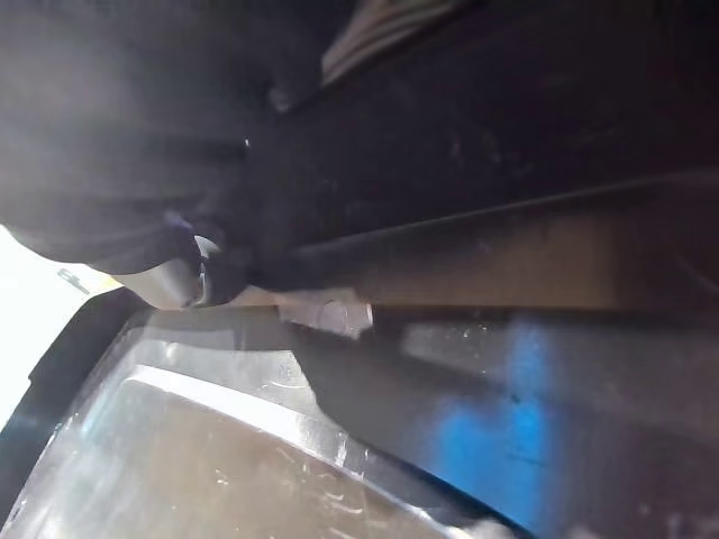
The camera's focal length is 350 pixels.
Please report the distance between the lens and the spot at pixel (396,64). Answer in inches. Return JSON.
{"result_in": 3.2}

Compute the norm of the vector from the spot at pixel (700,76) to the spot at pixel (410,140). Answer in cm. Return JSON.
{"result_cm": 6.3}

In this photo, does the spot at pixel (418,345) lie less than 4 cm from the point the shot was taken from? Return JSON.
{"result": false}

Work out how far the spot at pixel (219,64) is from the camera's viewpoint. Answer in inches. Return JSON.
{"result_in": 3.1}

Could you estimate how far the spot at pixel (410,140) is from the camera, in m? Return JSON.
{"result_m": 0.100}

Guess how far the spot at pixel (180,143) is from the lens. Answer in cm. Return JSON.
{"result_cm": 8.9}

